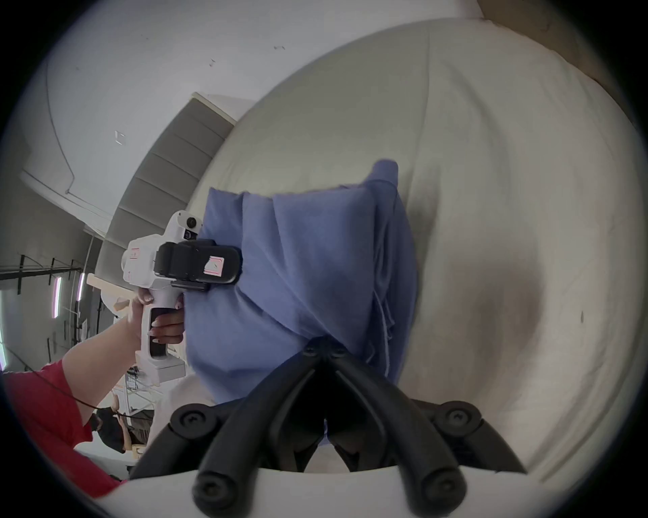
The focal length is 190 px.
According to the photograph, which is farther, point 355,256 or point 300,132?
point 300,132

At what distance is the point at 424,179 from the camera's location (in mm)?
113

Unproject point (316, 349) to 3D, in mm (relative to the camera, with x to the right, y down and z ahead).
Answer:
(-3, 46, 91)

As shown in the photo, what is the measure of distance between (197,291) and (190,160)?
100.1 cm

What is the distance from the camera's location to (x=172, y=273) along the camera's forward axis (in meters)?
0.160

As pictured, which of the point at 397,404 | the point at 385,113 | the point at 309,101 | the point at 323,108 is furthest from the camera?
the point at 309,101

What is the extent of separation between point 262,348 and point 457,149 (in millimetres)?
206

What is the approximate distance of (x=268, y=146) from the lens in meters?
0.303

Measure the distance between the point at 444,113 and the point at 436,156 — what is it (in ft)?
0.198

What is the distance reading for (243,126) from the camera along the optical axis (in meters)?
0.656

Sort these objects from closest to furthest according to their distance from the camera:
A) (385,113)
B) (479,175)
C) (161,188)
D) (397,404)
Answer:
(397,404), (479,175), (385,113), (161,188)

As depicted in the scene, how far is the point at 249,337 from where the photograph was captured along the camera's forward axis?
0.447 feet

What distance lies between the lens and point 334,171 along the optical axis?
16.6 centimetres

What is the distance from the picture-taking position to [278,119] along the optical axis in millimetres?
348

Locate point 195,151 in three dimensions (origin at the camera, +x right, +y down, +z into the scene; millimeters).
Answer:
(-698, -587, 788)

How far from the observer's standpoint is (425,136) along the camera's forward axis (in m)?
0.120

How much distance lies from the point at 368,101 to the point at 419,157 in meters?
0.136

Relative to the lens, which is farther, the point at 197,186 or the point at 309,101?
the point at 197,186

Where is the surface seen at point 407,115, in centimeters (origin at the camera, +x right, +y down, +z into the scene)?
(8.0, -13.7, 13.7)

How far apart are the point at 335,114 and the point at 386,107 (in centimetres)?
7.8

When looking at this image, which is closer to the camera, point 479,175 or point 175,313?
point 479,175

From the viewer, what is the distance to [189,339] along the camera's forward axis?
16.3cm

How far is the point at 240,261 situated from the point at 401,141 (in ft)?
0.564
